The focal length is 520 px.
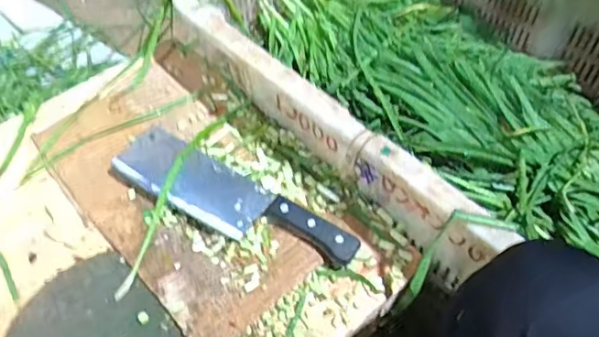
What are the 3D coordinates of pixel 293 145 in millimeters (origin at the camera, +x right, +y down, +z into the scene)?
(-7, -26, 588)

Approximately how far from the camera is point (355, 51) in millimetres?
663

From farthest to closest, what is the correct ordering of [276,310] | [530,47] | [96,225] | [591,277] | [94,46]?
[94,46]
[530,47]
[96,225]
[276,310]
[591,277]

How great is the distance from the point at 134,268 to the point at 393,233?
0.26 m

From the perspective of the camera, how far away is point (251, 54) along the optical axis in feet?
1.77

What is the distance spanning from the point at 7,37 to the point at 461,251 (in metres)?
0.98

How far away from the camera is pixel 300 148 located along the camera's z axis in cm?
58.5

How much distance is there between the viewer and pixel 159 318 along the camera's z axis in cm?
47.4

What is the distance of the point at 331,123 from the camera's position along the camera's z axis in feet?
1.61

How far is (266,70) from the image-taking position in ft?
1.73

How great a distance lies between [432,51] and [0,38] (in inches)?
33.61

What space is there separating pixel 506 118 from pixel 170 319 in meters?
0.43

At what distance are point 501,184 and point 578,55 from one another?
302mm

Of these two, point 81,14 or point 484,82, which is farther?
point 81,14

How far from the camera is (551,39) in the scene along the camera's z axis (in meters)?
0.73

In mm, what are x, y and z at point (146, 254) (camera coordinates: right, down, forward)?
(-149, 83, 507)

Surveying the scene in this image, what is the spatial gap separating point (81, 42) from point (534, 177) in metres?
0.89

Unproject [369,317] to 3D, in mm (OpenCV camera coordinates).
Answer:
(65, 138, 485)

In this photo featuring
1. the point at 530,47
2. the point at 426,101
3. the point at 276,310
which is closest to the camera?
the point at 276,310

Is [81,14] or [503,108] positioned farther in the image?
[81,14]

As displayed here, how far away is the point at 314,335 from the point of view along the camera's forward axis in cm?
46.8

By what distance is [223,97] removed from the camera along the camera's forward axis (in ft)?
2.09

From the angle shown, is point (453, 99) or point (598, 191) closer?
point (598, 191)
